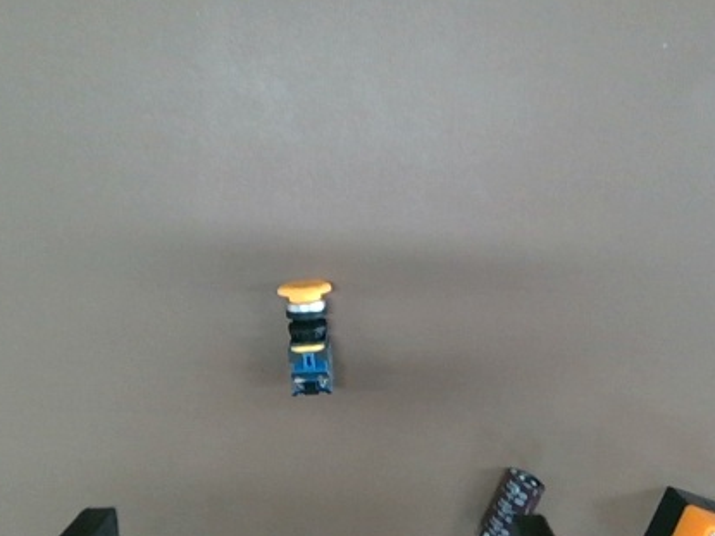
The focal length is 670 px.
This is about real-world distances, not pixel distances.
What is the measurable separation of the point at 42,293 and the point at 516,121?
37.1cm

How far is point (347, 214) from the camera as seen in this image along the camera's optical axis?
1.607ft

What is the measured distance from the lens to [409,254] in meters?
0.49

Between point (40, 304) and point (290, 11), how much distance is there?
11.08 inches

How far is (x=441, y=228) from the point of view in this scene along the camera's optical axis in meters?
0.49

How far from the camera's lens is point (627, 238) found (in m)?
0.49

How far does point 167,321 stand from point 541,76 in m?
0.33

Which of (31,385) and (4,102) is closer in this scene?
(4,102)

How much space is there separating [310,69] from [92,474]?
35.3 centimetres

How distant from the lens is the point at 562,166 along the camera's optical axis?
0.49 metres

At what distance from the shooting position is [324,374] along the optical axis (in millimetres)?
477

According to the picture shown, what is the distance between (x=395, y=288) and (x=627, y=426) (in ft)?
0.71

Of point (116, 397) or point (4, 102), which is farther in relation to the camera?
point (116, 397)

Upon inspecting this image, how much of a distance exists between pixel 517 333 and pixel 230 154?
25.2cm

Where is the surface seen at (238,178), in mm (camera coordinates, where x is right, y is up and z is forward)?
(-86, 64, 485)

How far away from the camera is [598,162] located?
48.5 centimetres

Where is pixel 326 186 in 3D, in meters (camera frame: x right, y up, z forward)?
(-0.022, 0.058, 0.487)

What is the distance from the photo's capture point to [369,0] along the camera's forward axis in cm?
46.7

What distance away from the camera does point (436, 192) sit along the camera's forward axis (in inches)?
19.20

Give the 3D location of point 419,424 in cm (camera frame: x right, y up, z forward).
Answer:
(4.8, -12.2, 51.6)

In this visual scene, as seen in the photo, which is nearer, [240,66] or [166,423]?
[240,66]
